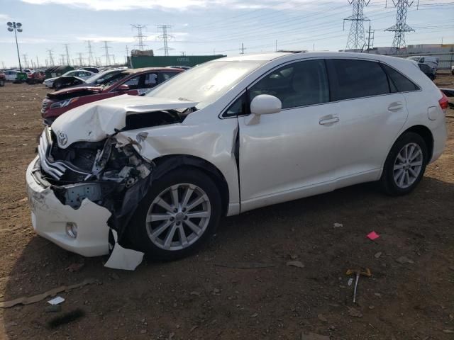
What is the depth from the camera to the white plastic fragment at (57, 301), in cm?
290.6
